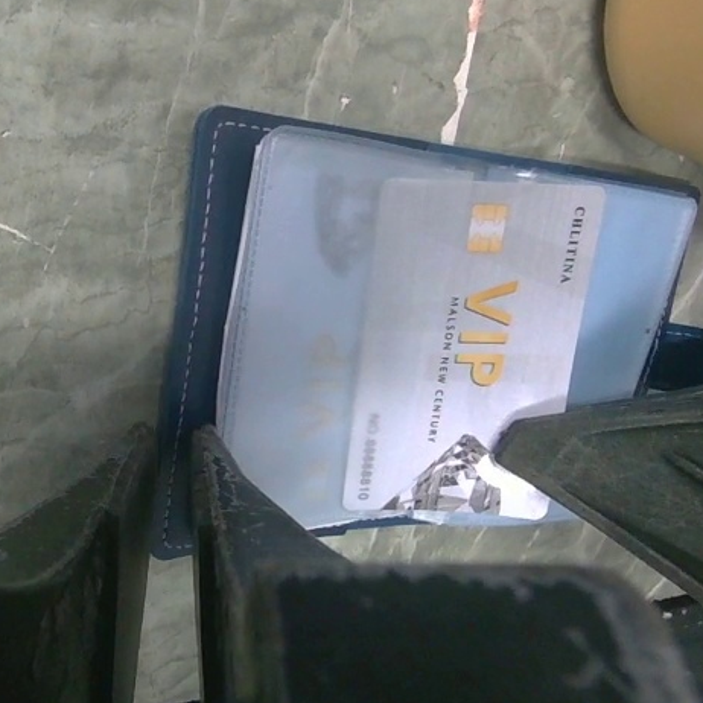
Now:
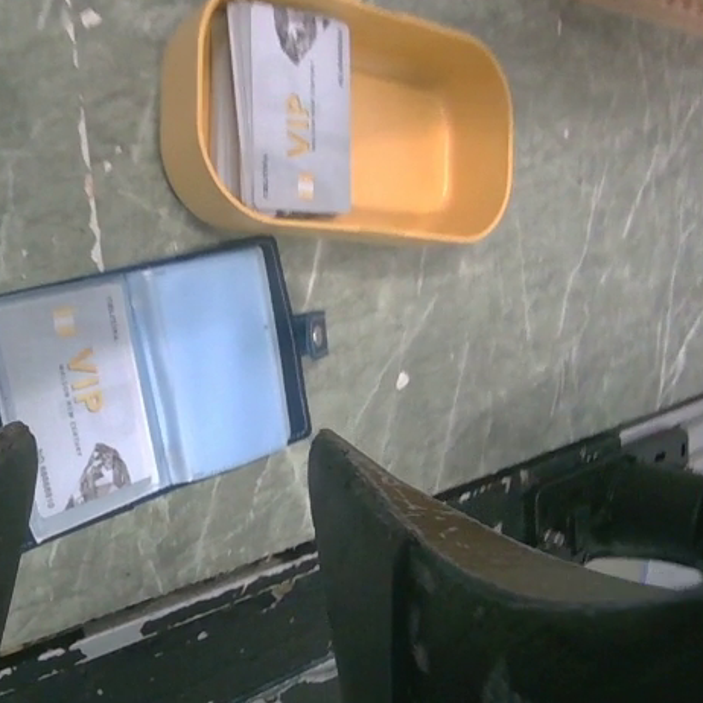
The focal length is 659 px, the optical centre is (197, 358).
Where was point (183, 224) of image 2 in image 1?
[585, 117]
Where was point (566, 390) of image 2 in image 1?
out of view
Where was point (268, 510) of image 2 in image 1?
hidden
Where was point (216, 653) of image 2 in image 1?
out of view
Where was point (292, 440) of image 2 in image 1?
hidden
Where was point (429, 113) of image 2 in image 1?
out of view
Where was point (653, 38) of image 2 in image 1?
out of view
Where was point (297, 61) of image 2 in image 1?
out of view
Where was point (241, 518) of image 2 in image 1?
hidden
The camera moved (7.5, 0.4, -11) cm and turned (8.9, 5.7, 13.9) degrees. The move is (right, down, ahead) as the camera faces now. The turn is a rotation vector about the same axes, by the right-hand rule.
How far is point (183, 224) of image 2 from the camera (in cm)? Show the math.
In image 1: (585, 117)
Lens distortion: small
With the camera's turn undone = (585, 117) rotated by (-8.9, -5.7, -13.9) degrees = (435, 166)
Shift in x = 435 − 183 = 252 px
Pixels from centre = 435 − 197 = 238 px
Depth = (focal length × move right − pixels from centre × move ahead) ÷ shift = (659 × 7.5 − 238 × (-11)) ÷ 252 = (4942.5 − (-2618)) ÷ 252 = 7560.5 ÷ 252 = 30.0 cm
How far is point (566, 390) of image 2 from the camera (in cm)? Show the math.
In image 1: out of view, so can't triangulate
Depth by eye ≈ 45.2 cm
